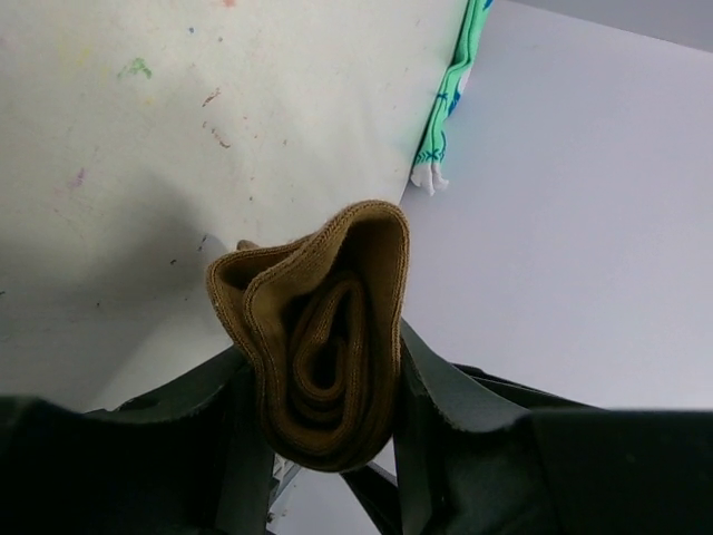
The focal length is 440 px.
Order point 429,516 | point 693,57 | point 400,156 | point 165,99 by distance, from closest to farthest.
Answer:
point 429,516, point 165,99, point 400,156, point 693,57

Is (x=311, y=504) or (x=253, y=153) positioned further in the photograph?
(x=311, y=504)

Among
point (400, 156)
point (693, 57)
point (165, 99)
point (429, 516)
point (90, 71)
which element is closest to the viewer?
point (429, 516)

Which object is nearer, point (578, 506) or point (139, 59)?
point (578, 506)

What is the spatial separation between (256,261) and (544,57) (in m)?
0.710

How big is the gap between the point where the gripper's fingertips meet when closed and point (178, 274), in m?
0.058

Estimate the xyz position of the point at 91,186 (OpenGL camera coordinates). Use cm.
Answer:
(-6.2, 2.0, -10.3)

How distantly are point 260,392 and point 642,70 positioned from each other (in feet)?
2.502

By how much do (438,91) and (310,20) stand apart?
0.445m

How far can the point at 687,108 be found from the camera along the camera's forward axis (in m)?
0.615

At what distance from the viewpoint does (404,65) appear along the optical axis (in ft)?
1.146

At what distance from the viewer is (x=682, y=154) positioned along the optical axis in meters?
0.610

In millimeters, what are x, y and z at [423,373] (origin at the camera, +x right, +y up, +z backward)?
(15, -22, -92)

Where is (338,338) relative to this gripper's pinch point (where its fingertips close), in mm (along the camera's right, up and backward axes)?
(2, 0, 37)

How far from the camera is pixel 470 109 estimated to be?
66.6 cm

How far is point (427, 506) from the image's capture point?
0.068 metres

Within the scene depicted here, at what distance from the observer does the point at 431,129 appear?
577 mm

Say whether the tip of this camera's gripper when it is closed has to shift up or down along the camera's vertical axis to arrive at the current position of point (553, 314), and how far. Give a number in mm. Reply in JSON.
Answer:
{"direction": "down", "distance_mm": 45}

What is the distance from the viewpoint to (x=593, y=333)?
23.72 inches

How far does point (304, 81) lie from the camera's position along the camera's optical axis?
0.191 metres

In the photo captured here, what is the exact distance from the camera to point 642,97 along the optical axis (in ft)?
2.056

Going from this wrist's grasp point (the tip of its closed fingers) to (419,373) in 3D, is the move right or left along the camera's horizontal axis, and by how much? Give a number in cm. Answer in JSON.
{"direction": "right", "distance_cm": 1.9}

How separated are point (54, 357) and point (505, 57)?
0.726 meters

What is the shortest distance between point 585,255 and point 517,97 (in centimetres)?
25.8

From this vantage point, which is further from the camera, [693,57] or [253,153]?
[693,57]

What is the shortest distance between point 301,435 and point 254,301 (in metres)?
0.033

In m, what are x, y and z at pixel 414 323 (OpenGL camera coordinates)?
(0.088, -0.079, -0.642)
